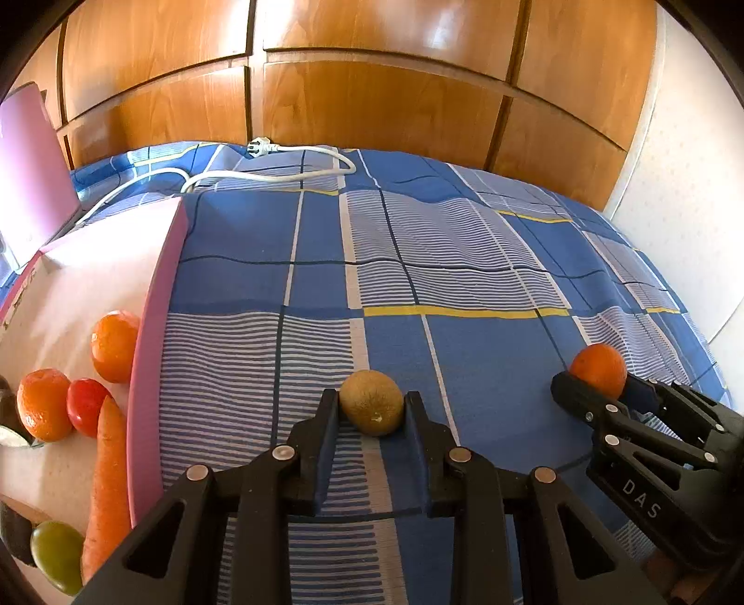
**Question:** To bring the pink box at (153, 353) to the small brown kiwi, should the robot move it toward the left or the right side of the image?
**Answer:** right

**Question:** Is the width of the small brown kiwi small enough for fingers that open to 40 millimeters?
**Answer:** yes

